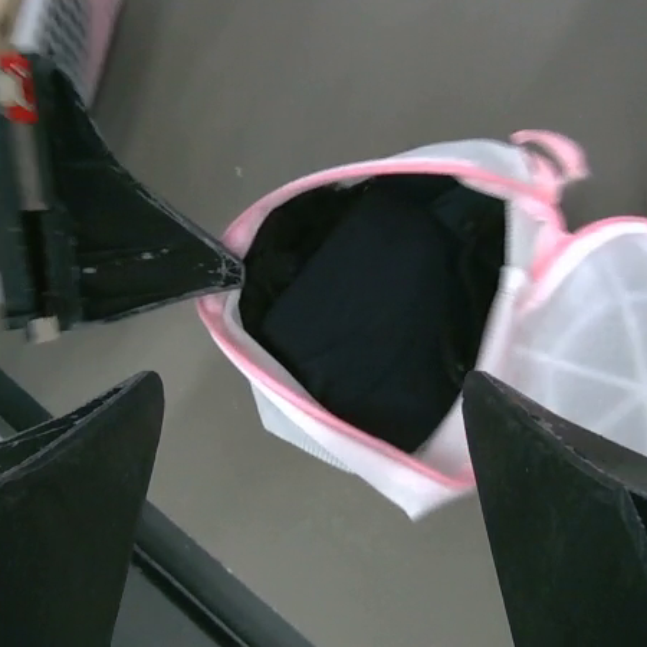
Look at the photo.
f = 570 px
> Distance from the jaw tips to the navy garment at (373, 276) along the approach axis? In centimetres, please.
10.3
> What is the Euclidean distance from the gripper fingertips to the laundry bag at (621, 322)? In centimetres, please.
19.7
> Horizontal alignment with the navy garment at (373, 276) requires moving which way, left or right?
right
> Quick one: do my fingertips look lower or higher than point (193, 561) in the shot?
higher
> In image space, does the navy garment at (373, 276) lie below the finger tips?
no
